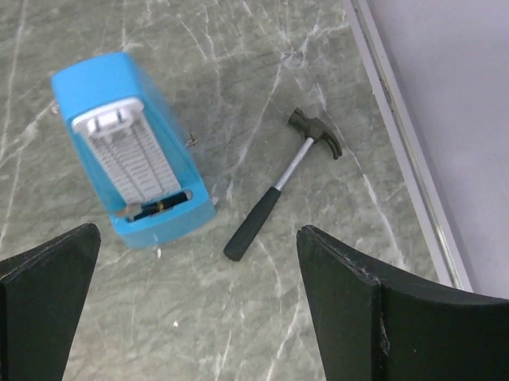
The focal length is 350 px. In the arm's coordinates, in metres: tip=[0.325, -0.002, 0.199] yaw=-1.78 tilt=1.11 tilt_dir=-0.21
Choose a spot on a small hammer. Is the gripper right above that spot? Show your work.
Small hammer: at (312, 127)
Where the gripper would land: (207, 254)
Offset right in the image ≈ 0.106 m
Offset up in the image ≈ 0.126 m
Image right, in the arm's axes = (cos(yaw), sin(yaw)) = (cos(-1.78), sin(-1.78)) = (-0.208, -0.978)
Image up, in the arm's axes = (-sin(yaw), cos(yaw)) = (0.978, -0.208)
Move = offset right × image right + offset up × image up = 0.106 × (-0.208, -0.978) + 0.126 × (0.978, -0.208) = (0.101, -0.130) m
Goal = tip + move = (0.325, -0.002) + (0.101, -0.130) = (0.426, -0.132) m
Length of the move = √(0.101² + (-0.130)²) = 0.165 m
Lined up (within 0.02 m)? 0.165 ≥ 0.02, so no
